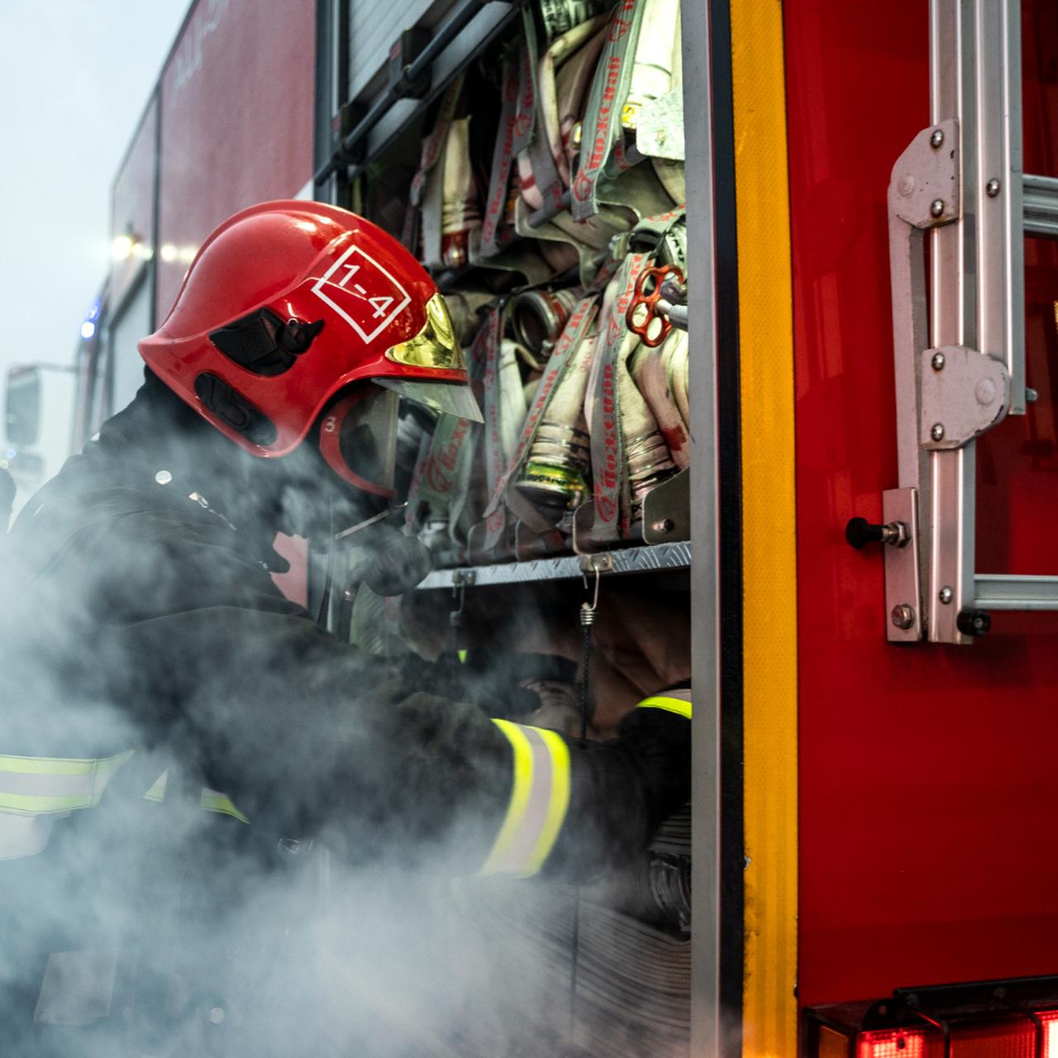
width of the red helmet at <310, 337> in metres?
0.27 meters
For the red helmet at <310, 337> and the silver metal bracket at <903, 569>, which is farther from the camera?
the red helmet
What does the silver metal bracket at <903, 569> measure lengthwise in metres?
0.12 meters
